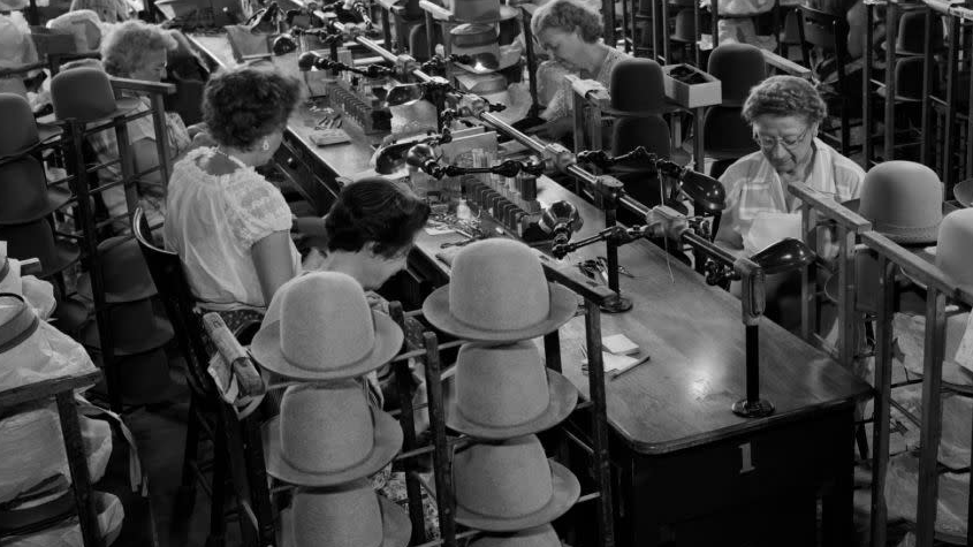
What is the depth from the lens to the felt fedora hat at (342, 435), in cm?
292.6
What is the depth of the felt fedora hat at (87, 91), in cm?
525.8
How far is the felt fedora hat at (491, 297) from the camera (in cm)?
302.7
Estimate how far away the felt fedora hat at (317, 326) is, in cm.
288.7
